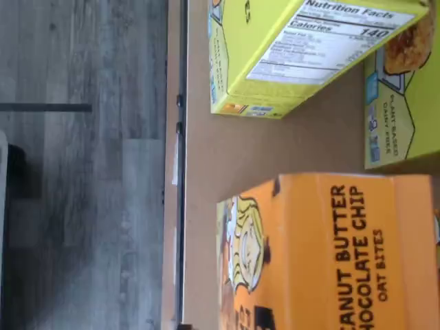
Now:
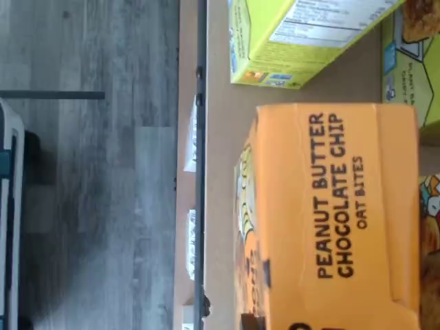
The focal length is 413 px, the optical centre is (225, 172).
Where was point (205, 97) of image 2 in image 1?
[185, 127]
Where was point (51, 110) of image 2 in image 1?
[37, 123]
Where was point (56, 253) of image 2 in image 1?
[41, 268]
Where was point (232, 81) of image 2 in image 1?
[212, 111]
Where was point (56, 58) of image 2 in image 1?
[43, 70]
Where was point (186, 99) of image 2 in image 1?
[174, 112]
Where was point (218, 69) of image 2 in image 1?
[198, 99]
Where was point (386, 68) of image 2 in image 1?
[368, 98]
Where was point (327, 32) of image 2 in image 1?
[305, 72]
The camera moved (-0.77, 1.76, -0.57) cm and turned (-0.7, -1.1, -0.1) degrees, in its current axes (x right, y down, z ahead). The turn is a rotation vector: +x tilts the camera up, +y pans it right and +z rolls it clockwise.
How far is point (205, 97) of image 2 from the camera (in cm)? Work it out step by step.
In image 1: (185, 127)
Lens distortion: small
Corrected for the turn = (185, 127) rotated by (0.7, 1.1, 0.1) degrees = (193, 122)
Shift in y = 122 - 97 = 25 px
Pixels from centre = 122 - 172 = -50 px
Depth = (focal length * move down - pixels from centre * move ahead) / shift = (413 * 1.76 - (-50) * (-0.57)) / 25 = (726.88 - 28.5) / 25 = 698.38 / 25 = 27.9 cm
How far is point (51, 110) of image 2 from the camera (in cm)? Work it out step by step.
In image 1: (37, 123)
Lens distortion: small
Corrected for the turn = (37, 123) rotated by (0.7, 1.1, 0.1) degrees = (46, 118)
Shift in y = 118 - 110 = 8 px, too small to triangulate
Depth by eye ≈ 96.8 cm
